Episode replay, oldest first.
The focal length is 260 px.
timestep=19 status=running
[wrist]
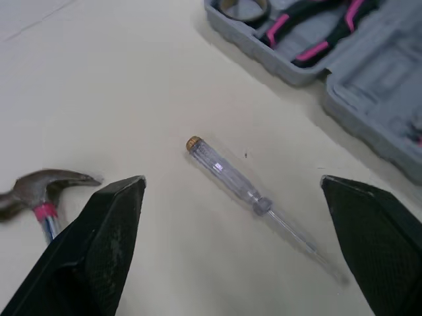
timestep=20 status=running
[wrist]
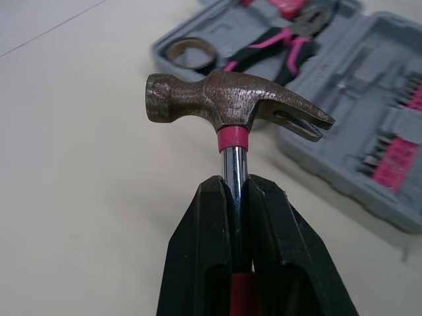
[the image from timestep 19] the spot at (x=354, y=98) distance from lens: 18.1 cm.
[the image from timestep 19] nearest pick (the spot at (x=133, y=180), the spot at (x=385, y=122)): The spot at (x=133, y=180).
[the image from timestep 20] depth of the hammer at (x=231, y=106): 10.3 cm.
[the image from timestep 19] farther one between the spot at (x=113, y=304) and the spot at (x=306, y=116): The spot at (x=306, y=116).
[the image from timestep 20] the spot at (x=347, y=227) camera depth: 17.1 cm.
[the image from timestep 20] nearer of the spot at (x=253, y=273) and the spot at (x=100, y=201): The spot at (x=253, y=273).
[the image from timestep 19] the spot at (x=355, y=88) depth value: 19.1 cm.
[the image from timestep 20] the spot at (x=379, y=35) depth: 25.9 cm.
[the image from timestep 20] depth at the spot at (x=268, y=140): 19.9 cm.
